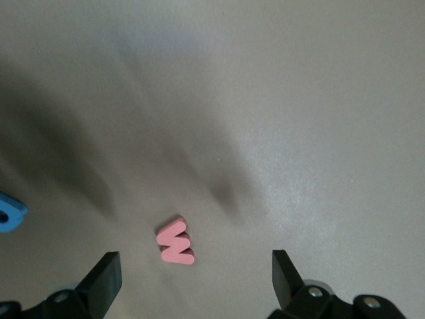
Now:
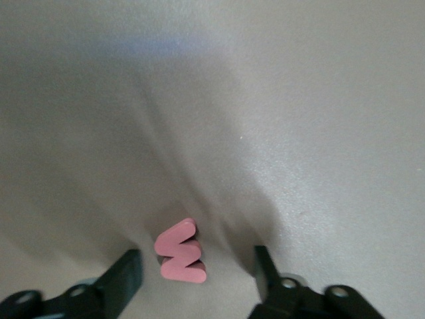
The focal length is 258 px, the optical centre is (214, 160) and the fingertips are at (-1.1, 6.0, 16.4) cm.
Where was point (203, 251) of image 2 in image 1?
[192, 241]
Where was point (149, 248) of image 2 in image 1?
[152, 240]
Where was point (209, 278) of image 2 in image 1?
[197, 260]
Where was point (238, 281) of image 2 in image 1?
[219, 262]
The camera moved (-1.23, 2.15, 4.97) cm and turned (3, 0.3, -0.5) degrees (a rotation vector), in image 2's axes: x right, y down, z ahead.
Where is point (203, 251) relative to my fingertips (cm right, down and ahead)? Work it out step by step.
Match in image 1: (192, 241)
Lens distortion: small
With the camera's turn undone = (192, 241) rotated by (-3, -0.3, 0.5) degrees = (189, 256)
Disparity in x = 189 − 203 = -14 px
Pixels from centre = 189 − 214 = -25 px
Depth = (focal length × move right − pixels from centre × move ahead) / disparity = (258 × (-1.23) − (-25) × 4.97) / (-14) = (-317.34 − (-124.25)) / (-14) = -193.09 / (-14) = 13.8 cm
Right of the camera = (x − centre x) × depth / focal length = (203 − 214) × 13.8 / 258 = -0.6 cm
Down from the camera = (y − centre y) × depth / focal length = (251 − 160) × 13.8 / 258 = 4.9 cm
From the fingertips = (right, down, depth) − fingertips = (-0.6, 4.9, 13.8) − (-1.1, 6.0, 16.4) = (0.5, -1.1, -2.6) cm
Between the fingers? maybe
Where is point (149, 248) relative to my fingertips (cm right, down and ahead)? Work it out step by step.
Match in image 1: (152, 240)
Lens distortion: small
With the camera's turn undone = (152, 240) rotated by (-3, -0.3, 0.5) degrees = (149, 255)
Disparity in y = 255 − 248 = 7 px, too small to triangulate
Depth ≈ 14.5 cm
Right of the camera = (x − centre x) × depth / focal length = (149 − 214) × 14.5 / 258 = -3.7 cm
Down from the camera = (y − centre y) × depth / focal length = (248 − 160) × 14.5 / 258 = 4.9 cm
From the fingertips = (right, down, depth) − fingertips = (-3.7, 4.9, 14.5) − (-1.1, 6.0, 16.4) = (-2.6, -1.1, -1.9) cm
Between the fingers? maybe
